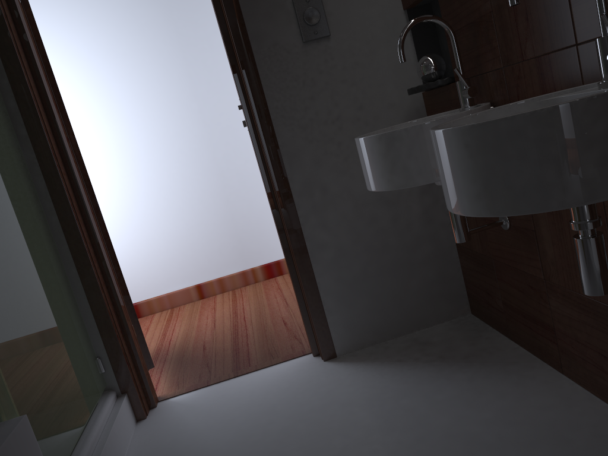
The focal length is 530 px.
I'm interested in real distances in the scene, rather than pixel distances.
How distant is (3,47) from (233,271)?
2136mm

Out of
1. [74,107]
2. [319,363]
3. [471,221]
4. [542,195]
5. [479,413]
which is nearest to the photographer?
[542,195]

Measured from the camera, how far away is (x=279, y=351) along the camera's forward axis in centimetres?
241

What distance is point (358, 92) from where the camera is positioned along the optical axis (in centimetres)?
205

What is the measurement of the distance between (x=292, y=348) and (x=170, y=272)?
152cm

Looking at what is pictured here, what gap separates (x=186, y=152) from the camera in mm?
3527

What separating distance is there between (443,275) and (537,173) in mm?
1407

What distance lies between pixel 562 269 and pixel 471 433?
53 cm

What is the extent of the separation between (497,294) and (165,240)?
2.34m

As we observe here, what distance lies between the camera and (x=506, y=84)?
4.86 feet

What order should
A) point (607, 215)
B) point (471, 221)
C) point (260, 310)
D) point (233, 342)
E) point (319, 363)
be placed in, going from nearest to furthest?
point (607, 215) < point (471, 221) < point (319, 363) < point (233, 342) < point (260, 310)

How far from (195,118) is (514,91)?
8.06 ft

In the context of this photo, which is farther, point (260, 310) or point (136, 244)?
point (136, 244)

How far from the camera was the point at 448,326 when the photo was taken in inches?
86.5

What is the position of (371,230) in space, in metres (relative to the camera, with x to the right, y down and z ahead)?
(0.27, 0.01, 2.14)

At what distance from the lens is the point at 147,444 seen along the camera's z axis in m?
1.91

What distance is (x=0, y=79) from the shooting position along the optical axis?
186 centimetres

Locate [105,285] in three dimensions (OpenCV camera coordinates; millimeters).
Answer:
(-785, 227, 2088)

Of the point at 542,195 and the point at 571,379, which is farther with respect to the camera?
the point at 571,379

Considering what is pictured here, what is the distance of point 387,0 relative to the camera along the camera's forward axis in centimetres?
202

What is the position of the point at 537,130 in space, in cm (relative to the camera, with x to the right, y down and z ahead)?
(37, -15, 83)

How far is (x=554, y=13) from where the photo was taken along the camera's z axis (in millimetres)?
1201

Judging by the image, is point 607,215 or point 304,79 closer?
point 607,215
